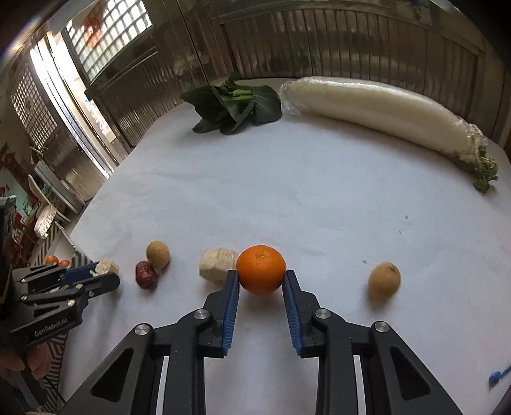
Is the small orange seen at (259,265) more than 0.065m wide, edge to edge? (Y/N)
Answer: N
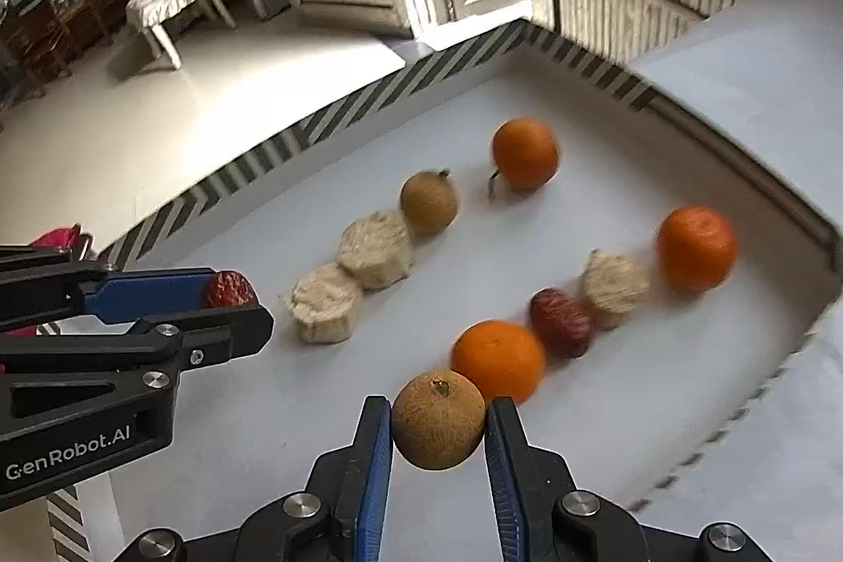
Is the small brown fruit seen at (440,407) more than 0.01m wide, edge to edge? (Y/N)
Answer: Y
